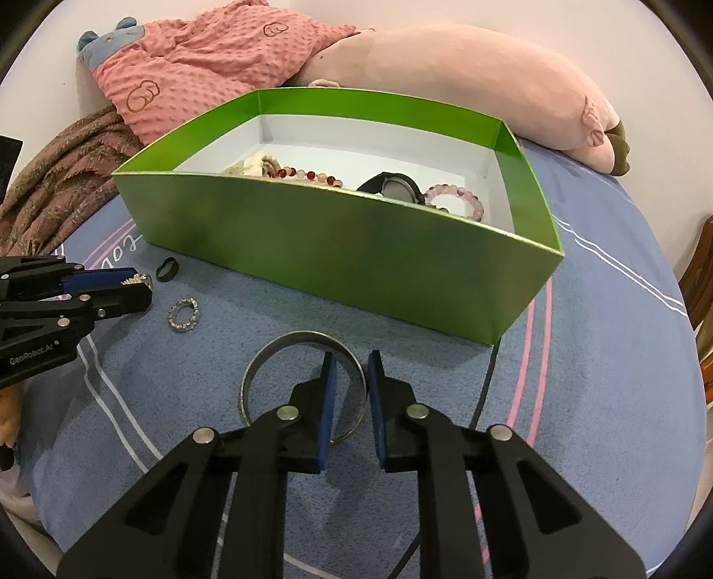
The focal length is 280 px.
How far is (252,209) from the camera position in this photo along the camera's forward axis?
0.12 metres

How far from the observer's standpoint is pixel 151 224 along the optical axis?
0.16 m

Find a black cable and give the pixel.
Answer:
[485,387]

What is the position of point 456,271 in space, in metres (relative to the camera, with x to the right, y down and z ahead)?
(0.043, -0.008, 0.105)

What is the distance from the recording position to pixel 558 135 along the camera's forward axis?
1.038ft

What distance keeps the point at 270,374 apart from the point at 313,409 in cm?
5.5

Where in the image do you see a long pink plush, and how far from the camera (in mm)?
(468, 76), 311 mm

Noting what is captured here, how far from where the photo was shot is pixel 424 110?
0.22m

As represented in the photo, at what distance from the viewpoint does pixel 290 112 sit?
257 millimetres

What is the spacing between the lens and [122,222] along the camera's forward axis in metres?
0.21

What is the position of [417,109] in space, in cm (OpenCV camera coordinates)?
(6.3, -17.5, 21.8)

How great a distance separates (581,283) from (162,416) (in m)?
0.30

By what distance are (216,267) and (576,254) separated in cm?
29.7

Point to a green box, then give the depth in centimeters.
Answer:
(338, 262), 12.5 centimeters

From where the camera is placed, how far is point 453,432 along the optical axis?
0.07 m

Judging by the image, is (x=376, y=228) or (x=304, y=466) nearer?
(x=304, y=466)

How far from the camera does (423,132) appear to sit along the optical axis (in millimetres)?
234

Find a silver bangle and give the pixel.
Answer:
(268, 360)

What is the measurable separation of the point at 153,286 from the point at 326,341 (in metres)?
0.13

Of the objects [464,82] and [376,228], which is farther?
[464,82]

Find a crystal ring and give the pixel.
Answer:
[183,315]

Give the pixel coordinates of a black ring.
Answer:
(168,268)

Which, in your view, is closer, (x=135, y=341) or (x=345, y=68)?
(x=135, y=341)
